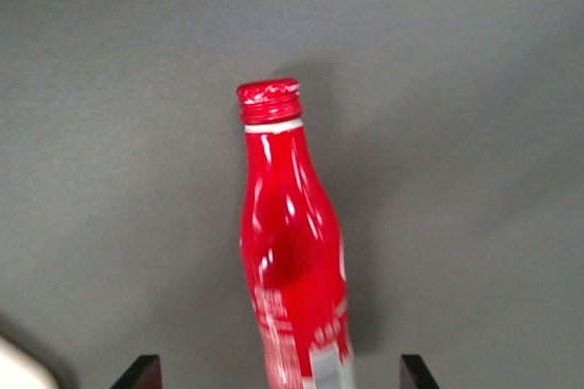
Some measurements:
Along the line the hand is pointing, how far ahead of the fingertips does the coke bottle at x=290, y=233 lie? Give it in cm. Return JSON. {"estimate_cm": 3.2}
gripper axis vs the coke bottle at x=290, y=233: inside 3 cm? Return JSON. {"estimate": false}
